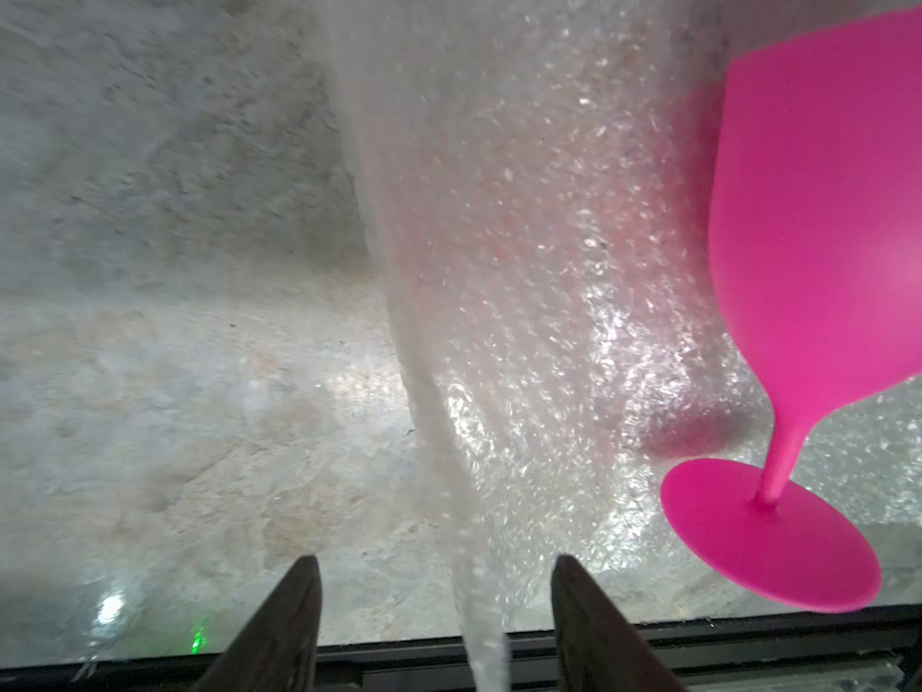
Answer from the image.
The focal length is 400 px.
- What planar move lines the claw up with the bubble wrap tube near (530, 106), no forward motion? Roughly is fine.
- Right 3 cm, up 9 cm.
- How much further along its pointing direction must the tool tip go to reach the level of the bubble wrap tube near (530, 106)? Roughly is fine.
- About 10 cm.
